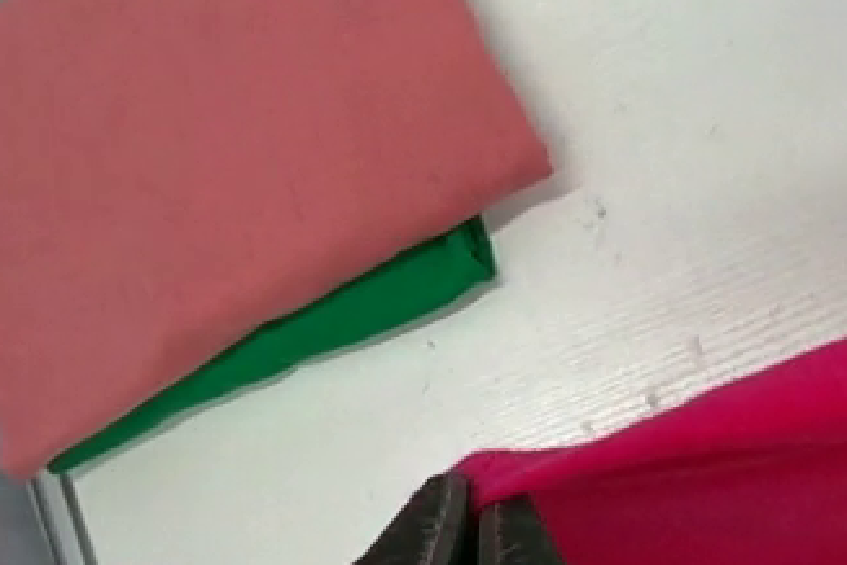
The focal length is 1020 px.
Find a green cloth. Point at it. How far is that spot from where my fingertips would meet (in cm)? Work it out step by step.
Where the fingertips would meet: at (477, 497), depth ≈ 14.9 cm
Green cloth: at (413, 286), depth ≈ 44.2 cm
Forward = object depth - fingertip depth = 44.2 - 14.9 = 29.3 cm
Right of the fingertips ≈ -3.9 cm
Down from the fingertips ≈ -5.8 cm
Total distance = √(forward² + right² + down²) = √(29.3² + (-3.9)² + (-5.8)²) = 30.1 cm
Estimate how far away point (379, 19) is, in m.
0.426
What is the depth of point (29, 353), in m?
0.459
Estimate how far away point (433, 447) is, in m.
0.455
